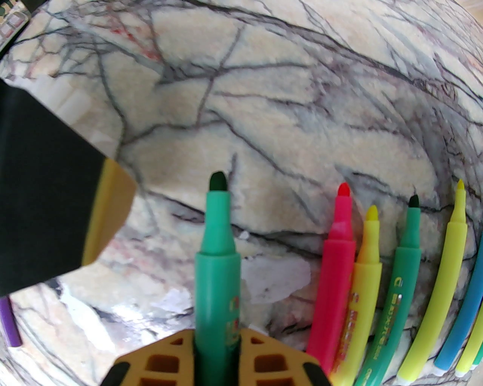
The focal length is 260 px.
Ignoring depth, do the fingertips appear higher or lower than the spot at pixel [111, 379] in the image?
In the image, the fingertips appear higher than the spot at pixel [111, 379].

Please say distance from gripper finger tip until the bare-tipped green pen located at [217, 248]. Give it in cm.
3.6 centimeters in a straight line.

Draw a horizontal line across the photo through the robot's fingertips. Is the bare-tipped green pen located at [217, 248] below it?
No.

